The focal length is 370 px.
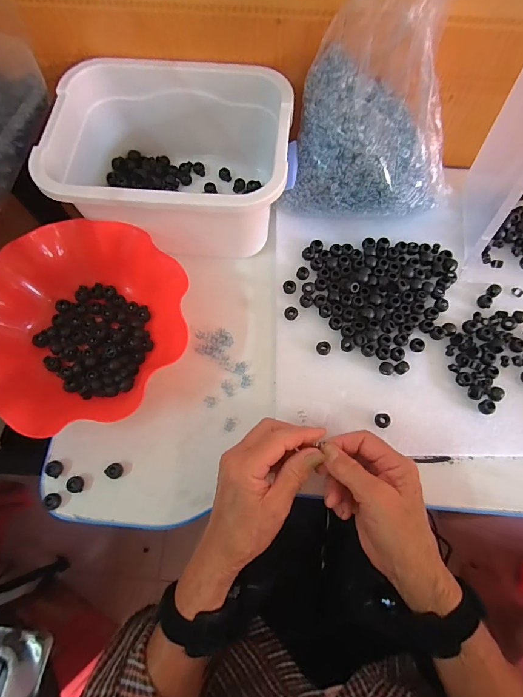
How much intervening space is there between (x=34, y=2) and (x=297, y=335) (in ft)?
1.380

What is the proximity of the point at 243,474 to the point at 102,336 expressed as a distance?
0.757ft

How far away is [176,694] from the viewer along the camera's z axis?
0.286 meters

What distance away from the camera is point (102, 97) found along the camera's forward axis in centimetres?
43.0

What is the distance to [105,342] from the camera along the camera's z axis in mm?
414

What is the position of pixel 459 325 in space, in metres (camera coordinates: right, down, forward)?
(0.224, -0.026, 0.411)

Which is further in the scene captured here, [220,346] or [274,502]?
[220,346]

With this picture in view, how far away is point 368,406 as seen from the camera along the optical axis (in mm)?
386

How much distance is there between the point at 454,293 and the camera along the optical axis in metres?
0.425

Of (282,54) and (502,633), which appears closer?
(282,54)

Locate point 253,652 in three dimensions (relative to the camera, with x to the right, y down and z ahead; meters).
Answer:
(-0.009, 0.334, 0.398)

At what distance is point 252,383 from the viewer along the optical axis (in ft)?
1.336

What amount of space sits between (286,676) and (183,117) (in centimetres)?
64.2

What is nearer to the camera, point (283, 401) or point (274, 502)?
point (274, 502)

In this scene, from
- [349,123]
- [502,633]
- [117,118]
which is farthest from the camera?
[502,633]

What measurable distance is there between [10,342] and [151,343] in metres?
0.165

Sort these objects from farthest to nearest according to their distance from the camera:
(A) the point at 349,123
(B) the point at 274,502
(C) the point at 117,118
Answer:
(C) the point at 117,118 → (A) the point at 349,123 → (B) the point at 274,502

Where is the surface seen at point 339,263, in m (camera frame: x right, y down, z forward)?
(0.093, -0.101, 0.437)

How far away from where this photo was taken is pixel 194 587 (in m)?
0.291

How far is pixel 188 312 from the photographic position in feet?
1.452

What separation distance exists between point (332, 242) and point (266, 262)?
8.4 centimetres

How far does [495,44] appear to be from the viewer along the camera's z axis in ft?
1.252

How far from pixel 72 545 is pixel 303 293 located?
3.089ft
